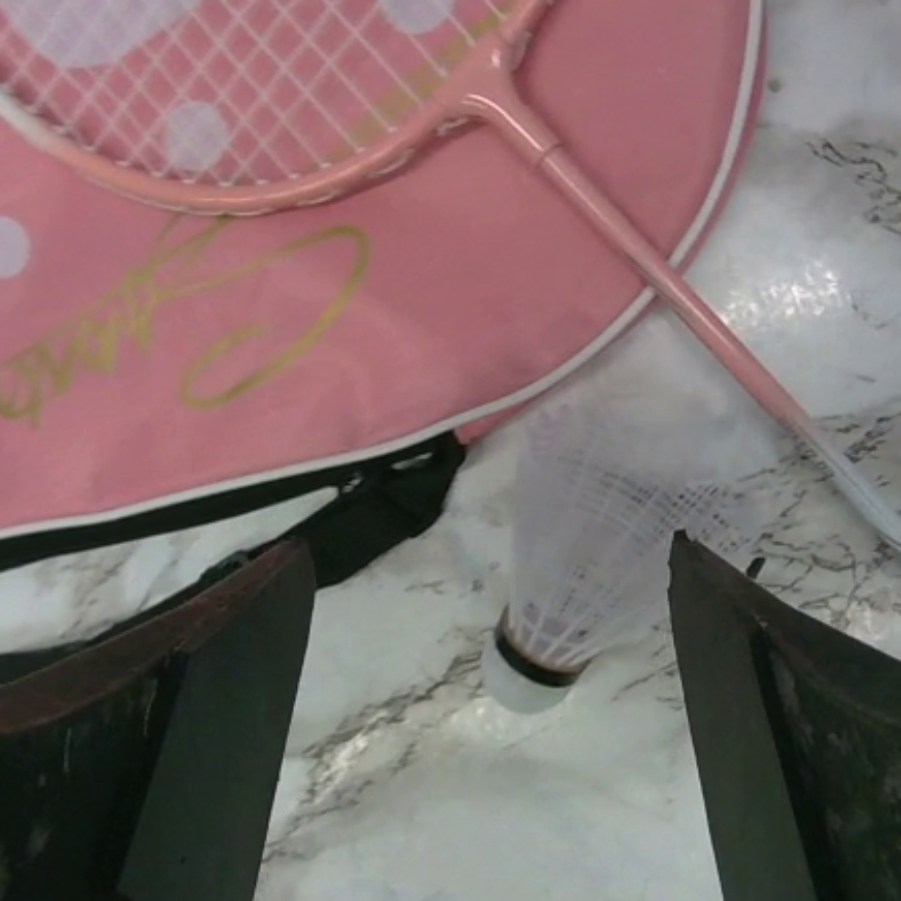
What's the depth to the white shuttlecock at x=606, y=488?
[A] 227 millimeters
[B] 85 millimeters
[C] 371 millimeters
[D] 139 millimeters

[A] 227 millimeters

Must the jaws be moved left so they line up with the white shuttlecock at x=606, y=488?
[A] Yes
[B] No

[B] No

